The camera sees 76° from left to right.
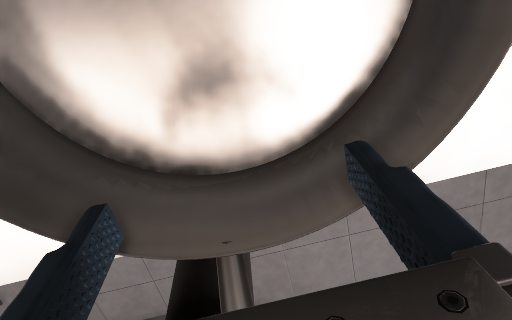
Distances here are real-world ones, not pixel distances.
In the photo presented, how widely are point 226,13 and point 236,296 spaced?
6.03 inches

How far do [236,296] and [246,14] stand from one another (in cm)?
15.3

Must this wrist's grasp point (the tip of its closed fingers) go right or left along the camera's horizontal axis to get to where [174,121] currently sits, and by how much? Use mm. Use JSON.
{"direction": "left", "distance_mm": 38}

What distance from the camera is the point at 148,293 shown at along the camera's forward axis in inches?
59.39

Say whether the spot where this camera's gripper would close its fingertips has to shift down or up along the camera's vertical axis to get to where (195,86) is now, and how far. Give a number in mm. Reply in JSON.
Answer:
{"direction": "up", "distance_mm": 59}

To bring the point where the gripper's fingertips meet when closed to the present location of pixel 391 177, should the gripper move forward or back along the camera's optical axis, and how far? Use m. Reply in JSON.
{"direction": "back", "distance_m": 0.039}

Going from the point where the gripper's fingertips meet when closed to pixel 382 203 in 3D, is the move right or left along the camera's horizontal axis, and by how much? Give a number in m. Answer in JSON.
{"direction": "right", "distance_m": 0.056}

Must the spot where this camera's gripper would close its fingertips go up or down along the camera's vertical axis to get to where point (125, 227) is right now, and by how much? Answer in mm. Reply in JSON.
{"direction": "down", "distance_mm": 22}

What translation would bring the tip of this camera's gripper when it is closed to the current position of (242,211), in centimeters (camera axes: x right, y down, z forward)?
(0.4, 1.5, 3.8)

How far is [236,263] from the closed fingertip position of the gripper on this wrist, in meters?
0.046

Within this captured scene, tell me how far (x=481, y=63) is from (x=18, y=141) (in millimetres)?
231

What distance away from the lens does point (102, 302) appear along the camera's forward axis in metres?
1.511

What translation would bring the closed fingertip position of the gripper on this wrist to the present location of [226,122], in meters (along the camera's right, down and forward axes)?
(-0.006, -0.038, 0.053)

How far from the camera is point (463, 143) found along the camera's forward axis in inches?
9.14

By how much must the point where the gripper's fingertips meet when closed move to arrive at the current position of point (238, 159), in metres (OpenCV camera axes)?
(0.001, -0.015, 0.065)

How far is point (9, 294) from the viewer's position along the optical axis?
1.448 m

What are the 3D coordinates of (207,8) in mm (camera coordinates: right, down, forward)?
(-26, -82, 177)

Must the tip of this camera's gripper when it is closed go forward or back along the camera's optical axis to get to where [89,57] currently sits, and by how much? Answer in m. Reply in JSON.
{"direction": "forward", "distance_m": 0.030}

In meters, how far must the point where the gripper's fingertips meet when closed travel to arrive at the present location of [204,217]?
0.045

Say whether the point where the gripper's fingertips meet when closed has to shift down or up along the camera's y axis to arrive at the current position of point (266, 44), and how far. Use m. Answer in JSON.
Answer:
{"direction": "up", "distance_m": 0.081}
